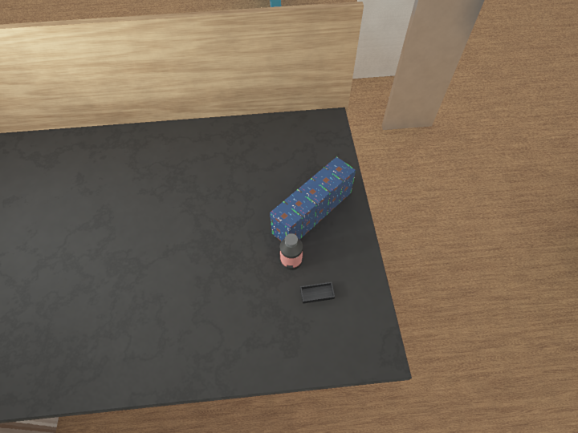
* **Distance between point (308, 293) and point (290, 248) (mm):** 128
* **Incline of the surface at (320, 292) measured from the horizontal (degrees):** 0
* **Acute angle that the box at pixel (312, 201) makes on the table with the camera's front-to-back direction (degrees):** 46
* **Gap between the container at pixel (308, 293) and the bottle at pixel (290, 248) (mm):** 52
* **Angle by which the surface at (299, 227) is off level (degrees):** 90
